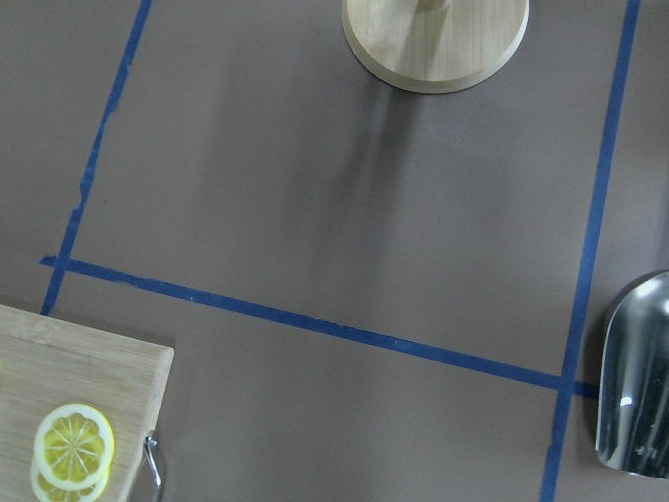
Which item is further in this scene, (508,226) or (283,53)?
(283,53)

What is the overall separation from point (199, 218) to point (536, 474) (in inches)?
12.51

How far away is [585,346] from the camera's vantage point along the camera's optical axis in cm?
35.5

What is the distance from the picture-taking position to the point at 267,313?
0.375 metres

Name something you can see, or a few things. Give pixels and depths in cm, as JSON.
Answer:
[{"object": "metal scoop", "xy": [638, 387], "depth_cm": 32.4}]

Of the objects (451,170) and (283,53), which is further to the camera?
(283,53)

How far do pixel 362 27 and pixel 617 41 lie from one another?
206 millimetres

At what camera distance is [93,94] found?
0.412 meters

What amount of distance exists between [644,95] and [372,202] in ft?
0.756

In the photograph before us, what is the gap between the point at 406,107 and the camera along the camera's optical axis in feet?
1.287

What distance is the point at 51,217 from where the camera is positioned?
399mm

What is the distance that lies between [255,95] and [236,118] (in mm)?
25

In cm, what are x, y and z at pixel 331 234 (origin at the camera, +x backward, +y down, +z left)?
(-38.1, -1.2, 0.3)

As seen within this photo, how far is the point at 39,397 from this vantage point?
36.0 centimetres

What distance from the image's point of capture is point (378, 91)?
1.298ft

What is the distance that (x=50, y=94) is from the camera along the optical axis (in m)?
0.415

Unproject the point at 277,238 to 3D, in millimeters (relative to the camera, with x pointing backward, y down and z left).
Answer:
(-383, -8, 46)

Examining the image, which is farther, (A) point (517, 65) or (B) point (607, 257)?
(A) point (517, 65)
